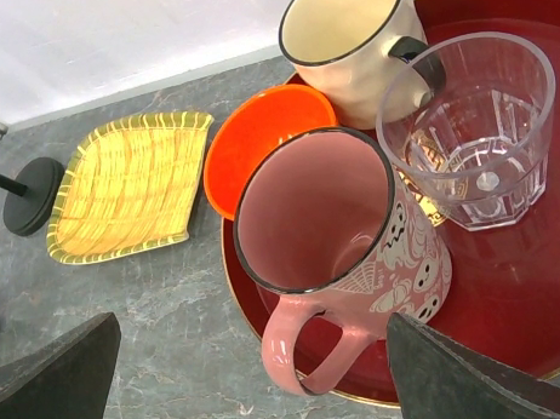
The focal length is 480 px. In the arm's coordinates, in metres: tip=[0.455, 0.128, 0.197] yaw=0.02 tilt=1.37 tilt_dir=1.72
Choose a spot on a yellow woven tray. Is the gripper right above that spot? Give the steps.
Yellow woven tray: pixel (130, 185)
Spot straight below the gripper: (413, 405)
Error right in the picture ≈ -0.266 m
Error up in the picture ≈ 0.254 m
Picture right, in the arm's axes = (cos(yaw), sin(yaw)) = (cos(0.02), sin(0.02)) = (1.000, 0.020)
Picture up, in the arm's axes = (-sin(yaw), cos(yaw)) = (-0.020, 1.000)
Move = error right × picture right + error up × picture up = -0.266 × (1.000, 0.020) + 0.254 × (-0.020, 1.000) = (-0.271, 0.249) m
New position = tip + move = (0.455, 0.128) + (-0.271, 0.249) = (0.184, 0.377) m
Distance to move = √((-0.271)² + 0.249²) = 0.368 m
Lined up (within 0.02 m)? 0.368 ≥ 0.02, so no
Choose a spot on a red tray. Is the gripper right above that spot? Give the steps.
Red tray: pixel (547, 287)
Spot straight below the gripper: (413, 405)
Error right in the picture ≈ 0.086 m
Error up in the picture ≈ 0.056 m
Picture right, in the arm's axes = (cos(yaw), sin(yaw)) = (cos(0.02), sin(0.02)) = (1.000, 0.020)
Picture up, in the arm's axes = (-sin(yaw), cos(yaw)) = (-0.020, 1.000)
Move = error right × picture right + error up × picture up = 0.086 × (1.000, 0.020) + 0.056 × (-0.020, 1.000) = (0.085, 0.058) m
New position = tip + move = (0.455, 0.128) + (0.085, 0.058) = (0.540, 0.186) m
Distance to move = √(0.085² + 0.058²) = 0.103 m
Lined up (within 0.02 m)? 0.103 ≥ 0.02, so no
